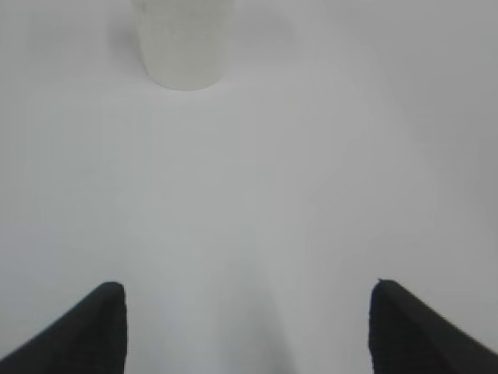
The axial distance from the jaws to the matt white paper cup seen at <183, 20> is 166 mm.
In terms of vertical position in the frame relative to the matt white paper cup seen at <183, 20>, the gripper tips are further down.
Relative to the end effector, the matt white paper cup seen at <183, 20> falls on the left.
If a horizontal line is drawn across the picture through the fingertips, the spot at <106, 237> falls above it.
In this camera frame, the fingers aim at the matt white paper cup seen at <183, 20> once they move up.
